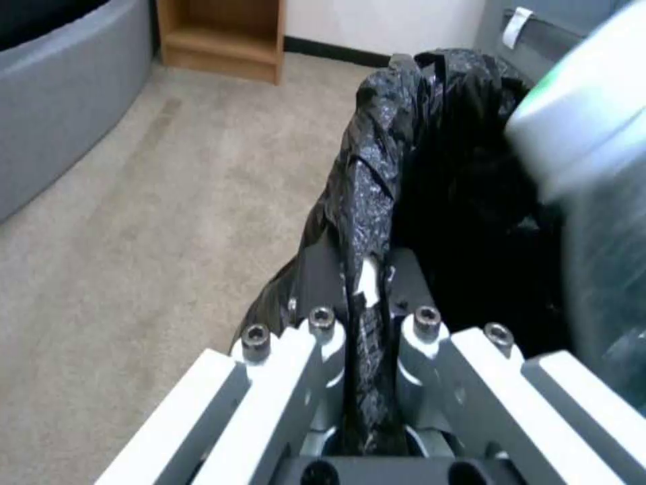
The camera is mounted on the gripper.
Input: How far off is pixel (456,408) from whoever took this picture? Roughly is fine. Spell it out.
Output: Eight centimetres.
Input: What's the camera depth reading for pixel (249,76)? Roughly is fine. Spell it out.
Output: One hundred sixteen centimetres.
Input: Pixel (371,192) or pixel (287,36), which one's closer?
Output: Pixel (371,192).
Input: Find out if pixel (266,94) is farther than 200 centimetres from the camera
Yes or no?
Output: No.
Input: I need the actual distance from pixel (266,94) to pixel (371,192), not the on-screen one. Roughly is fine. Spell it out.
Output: One hundred seven centimetres.
